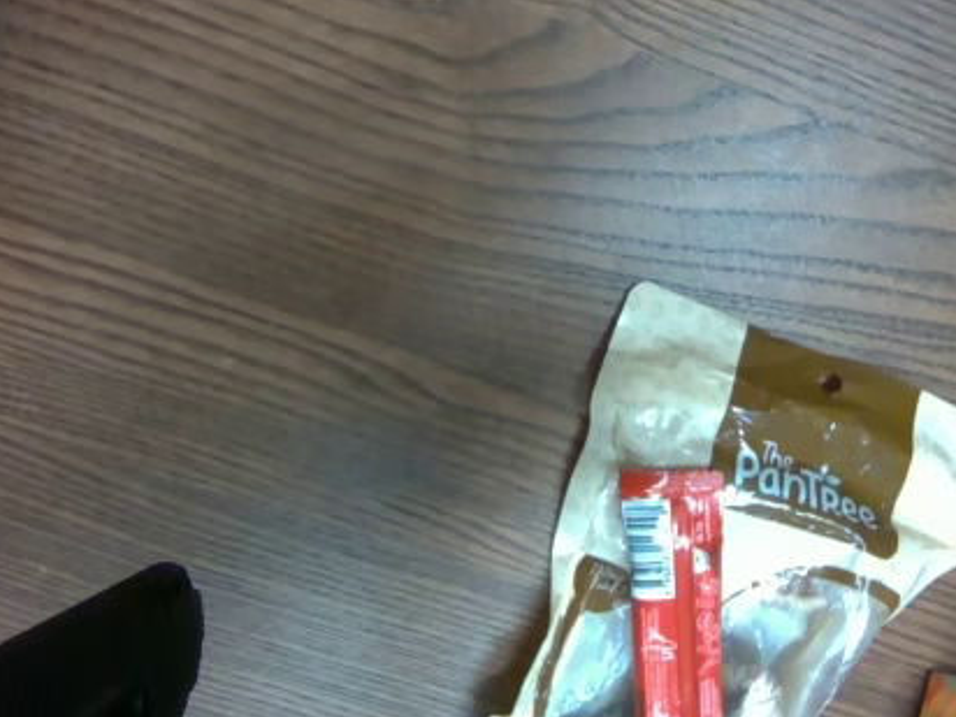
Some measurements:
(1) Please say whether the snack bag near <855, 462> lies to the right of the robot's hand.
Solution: yes
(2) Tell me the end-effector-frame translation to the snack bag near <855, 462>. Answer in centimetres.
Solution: right: 9.2 cm, down: 7.8 cm and forward: 14.2 cm
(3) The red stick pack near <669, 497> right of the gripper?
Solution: yes
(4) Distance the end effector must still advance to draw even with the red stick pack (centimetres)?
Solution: 12.6 cm
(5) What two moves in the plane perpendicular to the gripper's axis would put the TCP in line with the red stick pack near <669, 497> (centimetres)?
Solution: right: 2.7 cm and down: 8.0 cm
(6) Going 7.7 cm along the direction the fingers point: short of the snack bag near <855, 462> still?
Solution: yes
